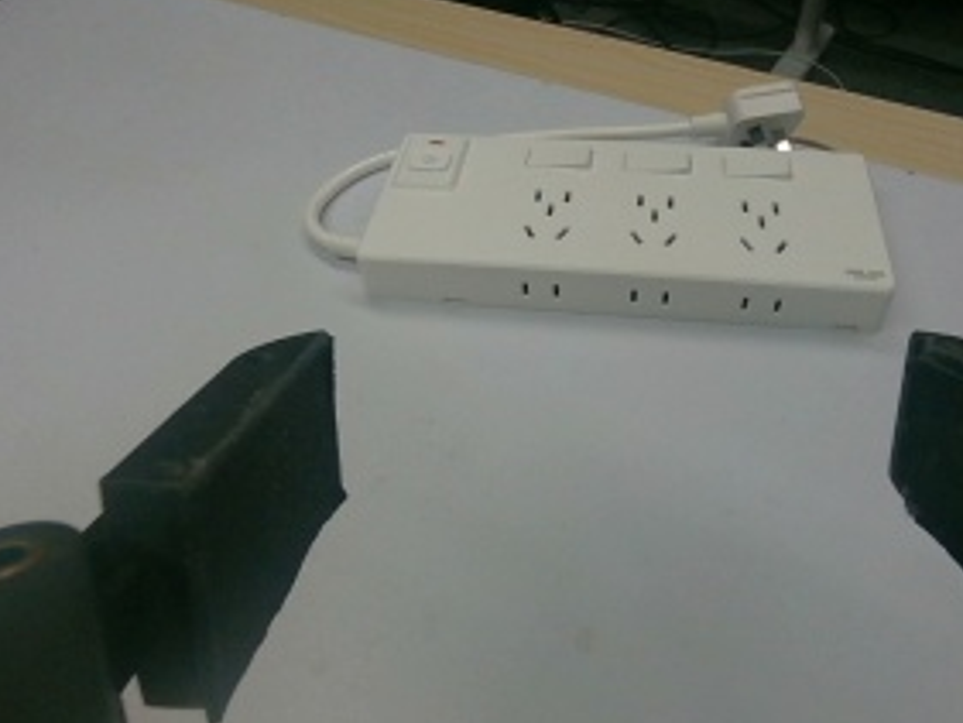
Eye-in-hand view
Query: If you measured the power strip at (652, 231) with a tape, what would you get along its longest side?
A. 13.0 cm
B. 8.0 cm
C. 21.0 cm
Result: C
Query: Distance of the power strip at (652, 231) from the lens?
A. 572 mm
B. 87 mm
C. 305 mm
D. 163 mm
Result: C
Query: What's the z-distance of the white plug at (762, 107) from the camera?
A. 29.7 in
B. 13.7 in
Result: B
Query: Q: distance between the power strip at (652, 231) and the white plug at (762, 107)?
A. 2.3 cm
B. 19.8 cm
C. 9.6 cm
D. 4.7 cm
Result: C
